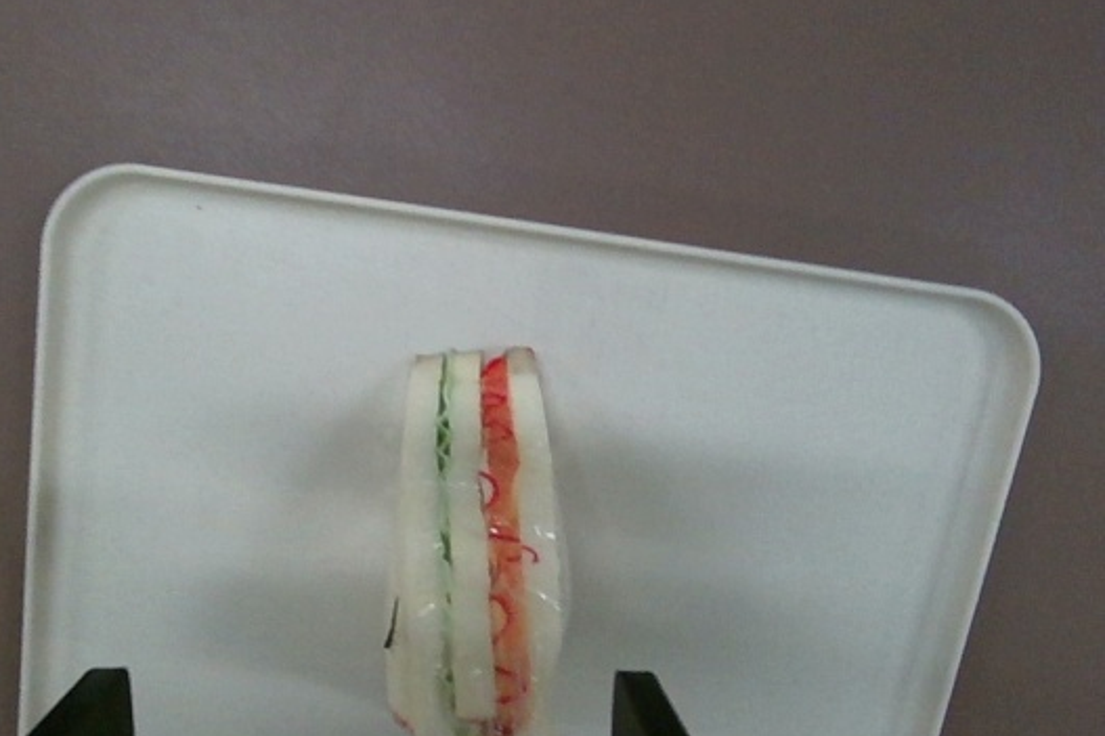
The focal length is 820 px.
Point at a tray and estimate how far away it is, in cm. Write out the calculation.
Pixel: (791, 437)
Edges: (32, 478), (972, 612)
Size in pixels = sqrt((972 - 32)^2 + (612 - 478)^2) = 950 px
Real size: about 38.8 cm
Distance = focal length * real size / size in pixels = 820 * 38.8 / 950 = 33.5 cm
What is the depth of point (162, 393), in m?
0.318
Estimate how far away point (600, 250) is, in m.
0.309
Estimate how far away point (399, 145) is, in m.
0.304
